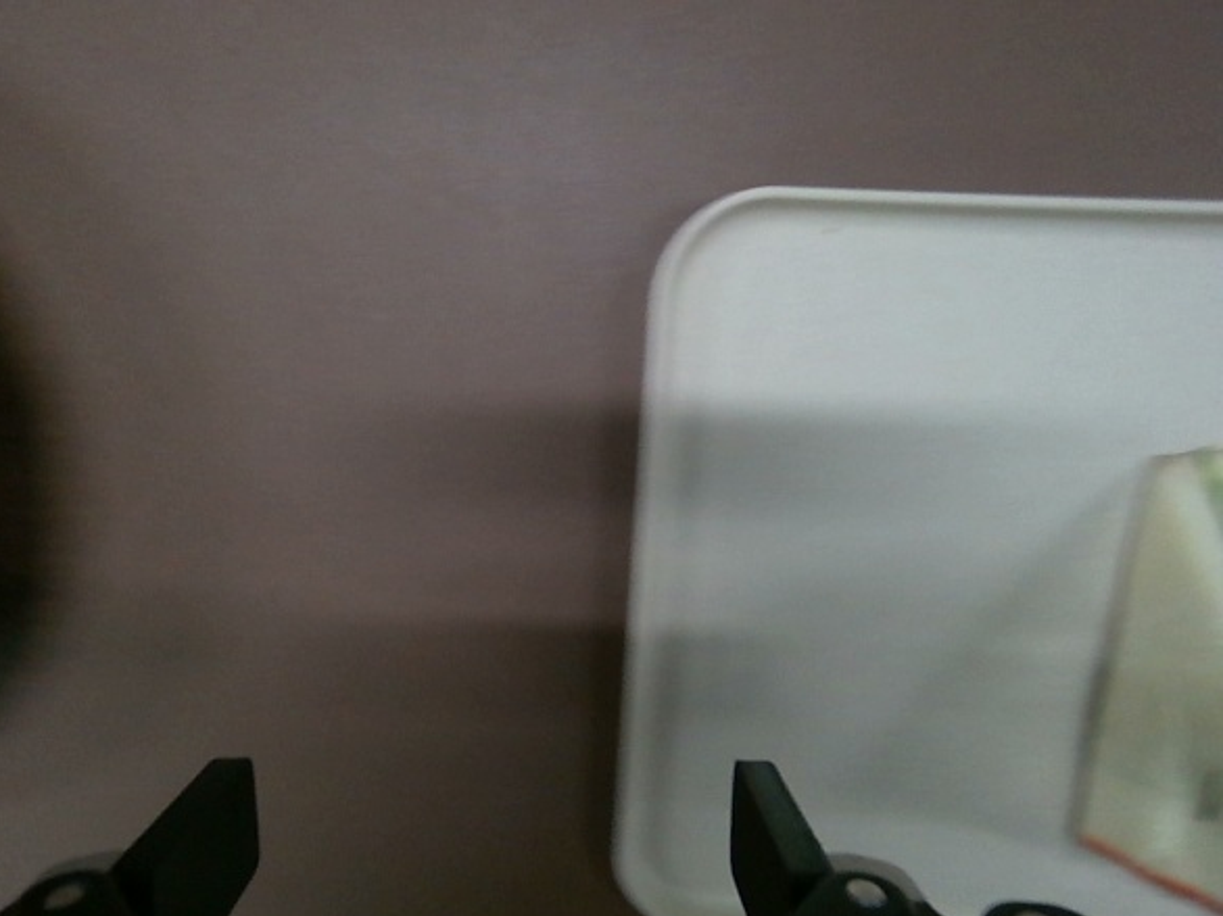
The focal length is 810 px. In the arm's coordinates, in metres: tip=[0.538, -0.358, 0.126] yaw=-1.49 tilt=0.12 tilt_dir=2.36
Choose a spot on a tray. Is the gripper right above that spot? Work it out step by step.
Tray: pixel (808, 420)
Spot straight below the gripper: (556, 573)
Gap right in the image ≈ 0.083 m
Gap up in the image ≈ 0.055 m
Image right, in the arm's axes = (cos(yaw), sin(yaw)) = (cos(-1.49), sin(-1.49)) = (0.081, -0.997)
Image up, in the arm's axes = (-sin(yaw), cos(yaw)) = (0.997, 0.081)
Move = gap right × image right + gap up × image up = 0.083 × (0.081, -0.997) + 0.055 × (0.997, 0.081) = (0.062, -0.078) m
Target = tip + move = (0.538, -0.358) + (0.062, -0.078) = (0.600, -0.436) m
Distance to move = √(0.062² + (-0.078)²) = 0.100 m
Lined up (within 0.02 m)? 0.100 ≥ 0.02, so no
